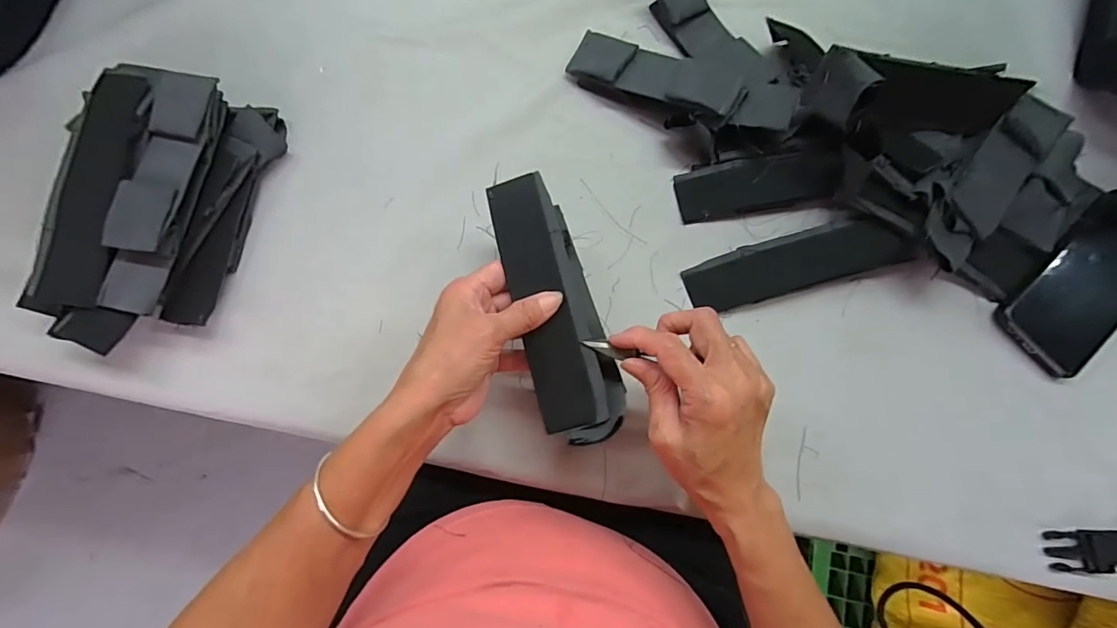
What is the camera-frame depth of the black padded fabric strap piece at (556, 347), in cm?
33.2
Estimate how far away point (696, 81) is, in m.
0.385
